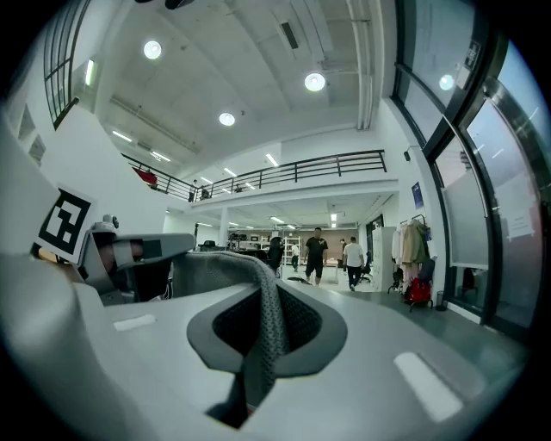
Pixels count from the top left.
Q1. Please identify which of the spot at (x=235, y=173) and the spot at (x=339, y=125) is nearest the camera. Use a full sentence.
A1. Weighing the spot at (x=235, y=173) against the spot at (x=339, y=125) for camera distance, the nearer is the spot at (x=339, y=125).

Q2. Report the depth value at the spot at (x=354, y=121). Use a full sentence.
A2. By my estimate, the spot at (x=354, y=121) is 3.09m from the camera.

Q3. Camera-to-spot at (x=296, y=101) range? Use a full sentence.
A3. The estimated depth of the spot at (x=296, y=101) from the camera is 3.49m.

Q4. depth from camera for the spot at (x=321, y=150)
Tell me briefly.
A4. Measured from the camera, the spot at (x=321, y=150) is 3.54m away.

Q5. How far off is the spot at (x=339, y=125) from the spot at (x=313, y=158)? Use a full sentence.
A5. The segment joining the spot at (x=313, y=158) and the spot at (x=339, y=125) has a length of 1.46m.

